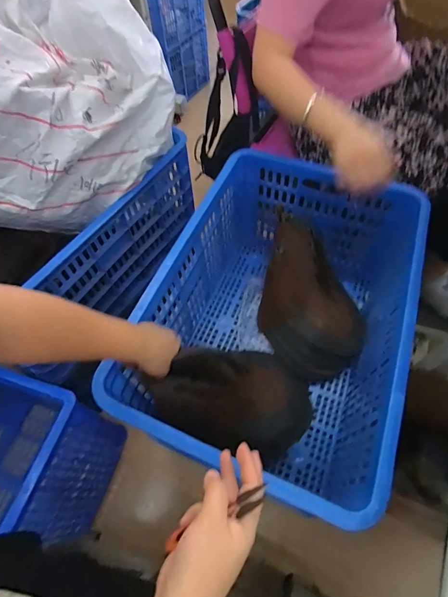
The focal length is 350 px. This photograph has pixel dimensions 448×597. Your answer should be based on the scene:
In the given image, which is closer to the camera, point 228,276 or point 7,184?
point 7,184

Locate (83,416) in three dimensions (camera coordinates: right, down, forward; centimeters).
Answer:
(-31.6, 26.1, 80.9)

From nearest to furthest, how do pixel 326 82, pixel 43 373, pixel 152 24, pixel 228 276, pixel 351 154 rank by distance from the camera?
pixel 351 154
pixel 326 82
pixel 43 373
pixel 228 276
pixel 152 24

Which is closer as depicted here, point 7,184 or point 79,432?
point 7,184

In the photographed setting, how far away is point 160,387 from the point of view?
1.806 feet

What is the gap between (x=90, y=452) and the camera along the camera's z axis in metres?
0.82

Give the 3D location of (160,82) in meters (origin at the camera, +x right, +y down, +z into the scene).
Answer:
(-0.124, -0.419, 0.636)

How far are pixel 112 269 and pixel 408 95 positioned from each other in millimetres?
790

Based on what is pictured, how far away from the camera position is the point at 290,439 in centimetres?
69.3

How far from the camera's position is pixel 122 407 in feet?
1.64

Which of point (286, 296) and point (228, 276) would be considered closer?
point (286, 296)

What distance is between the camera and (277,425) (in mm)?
656

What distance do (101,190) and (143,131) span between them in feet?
0.46

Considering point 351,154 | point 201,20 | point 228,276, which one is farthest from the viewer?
point 201,20

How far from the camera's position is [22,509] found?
0.62 metres

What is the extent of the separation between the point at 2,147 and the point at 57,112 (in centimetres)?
10.4

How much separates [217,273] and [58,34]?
63.7cm

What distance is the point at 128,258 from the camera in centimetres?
81.1

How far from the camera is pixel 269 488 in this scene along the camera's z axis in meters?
0.45

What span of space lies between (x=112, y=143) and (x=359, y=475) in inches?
26.97

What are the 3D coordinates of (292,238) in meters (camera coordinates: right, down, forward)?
(0.149, -0.131, 0.740)

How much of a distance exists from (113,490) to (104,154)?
886 mm

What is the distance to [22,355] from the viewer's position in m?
0.38
